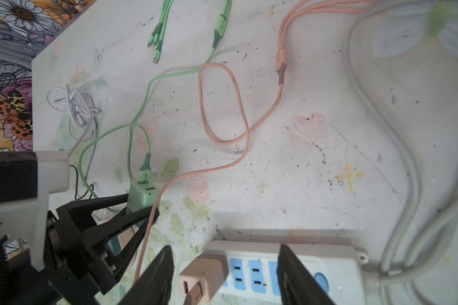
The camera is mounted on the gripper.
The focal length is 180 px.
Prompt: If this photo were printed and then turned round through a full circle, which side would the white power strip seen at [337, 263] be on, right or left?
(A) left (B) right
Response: B

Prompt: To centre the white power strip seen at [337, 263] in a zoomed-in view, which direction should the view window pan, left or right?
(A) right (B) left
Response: A

